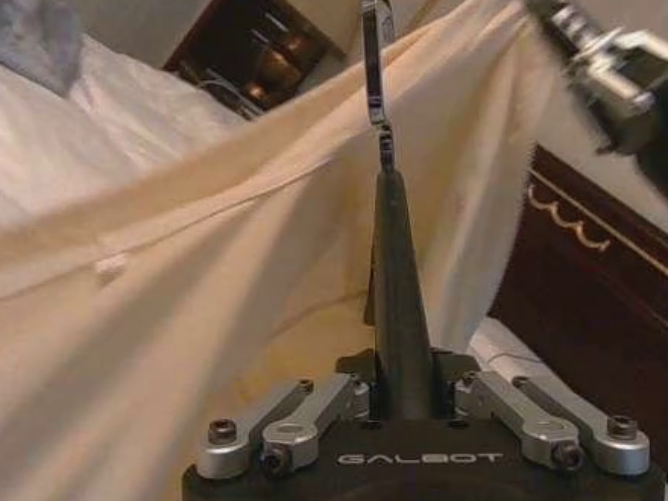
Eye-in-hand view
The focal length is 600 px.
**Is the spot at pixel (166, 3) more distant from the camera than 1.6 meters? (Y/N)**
Y

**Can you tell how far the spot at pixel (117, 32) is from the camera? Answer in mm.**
The spot at pixel (117, 32) sits 3571 millimeters from the camera.

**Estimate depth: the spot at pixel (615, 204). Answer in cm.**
Along the camera's viewing axis, the spot at pixel (615, 204) is 181.1 centimeters out.

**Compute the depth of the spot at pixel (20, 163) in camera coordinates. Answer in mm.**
The estimated depth of the spot at pixel (20, 163) from the camera is 730 millimeters.

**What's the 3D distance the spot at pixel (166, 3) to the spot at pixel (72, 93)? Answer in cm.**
The 3D distance between the spot at pixel (166, 3) and the spot at pixel (72, 93) comes to 282.4 centimeters.

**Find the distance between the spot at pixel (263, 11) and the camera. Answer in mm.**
Along the camera's viewing axis, the spot at pixel (263, 11) is 3609 millimeters out.

